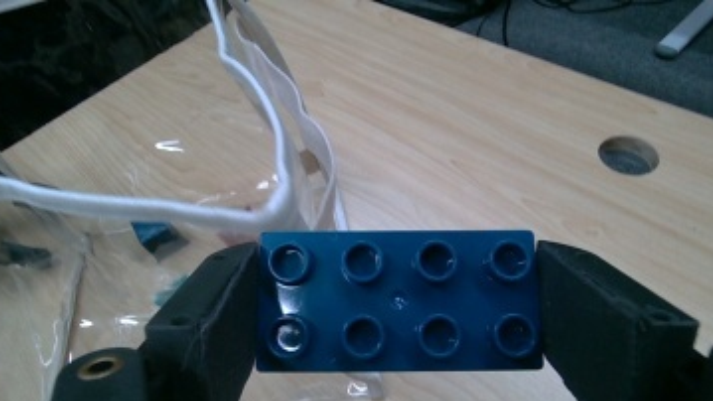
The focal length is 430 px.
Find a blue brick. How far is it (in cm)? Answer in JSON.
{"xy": [396, 302], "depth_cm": 9.4}
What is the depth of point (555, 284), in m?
0.09
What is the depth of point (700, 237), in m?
0.33
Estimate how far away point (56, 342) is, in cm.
34.7
